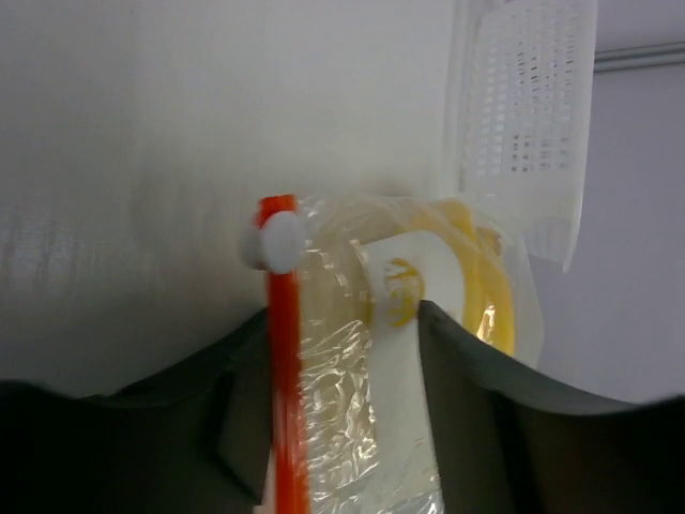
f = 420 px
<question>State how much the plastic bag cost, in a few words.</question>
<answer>Can't tell from the photo.</answer>
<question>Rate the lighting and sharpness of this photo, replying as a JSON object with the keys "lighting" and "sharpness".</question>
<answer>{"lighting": "dim", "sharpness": "blurry"}</answer>
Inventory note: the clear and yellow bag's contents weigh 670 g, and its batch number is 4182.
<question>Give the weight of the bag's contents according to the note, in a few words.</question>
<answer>670 g</answer>
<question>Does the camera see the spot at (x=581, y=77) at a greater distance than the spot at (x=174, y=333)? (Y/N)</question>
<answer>Y.</answer>
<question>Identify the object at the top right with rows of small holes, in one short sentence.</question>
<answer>It is a white plastic basket or bin with perforated sides.</answer>
